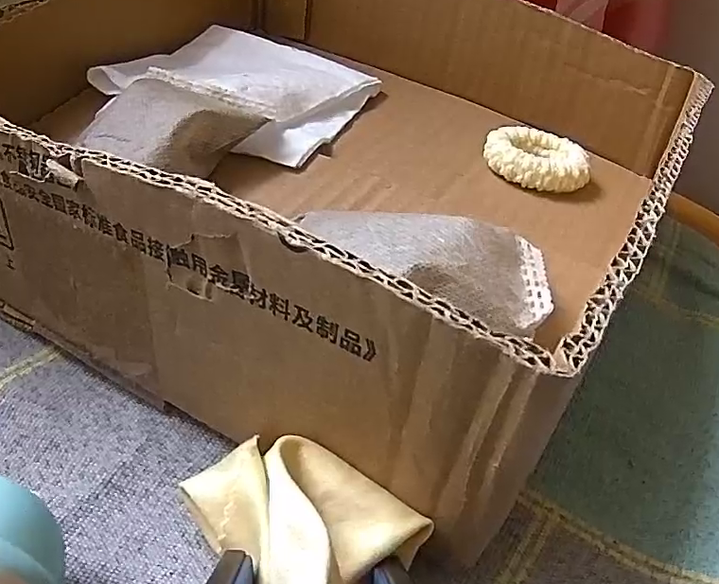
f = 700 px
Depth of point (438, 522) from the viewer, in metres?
0.154 m
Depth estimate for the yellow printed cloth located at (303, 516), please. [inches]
5.0 in
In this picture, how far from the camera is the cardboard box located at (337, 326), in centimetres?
14.0 cm
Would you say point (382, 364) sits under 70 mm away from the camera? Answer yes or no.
no
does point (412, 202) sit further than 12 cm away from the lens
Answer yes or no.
yes
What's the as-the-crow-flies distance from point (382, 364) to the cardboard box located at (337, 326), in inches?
0.5 in
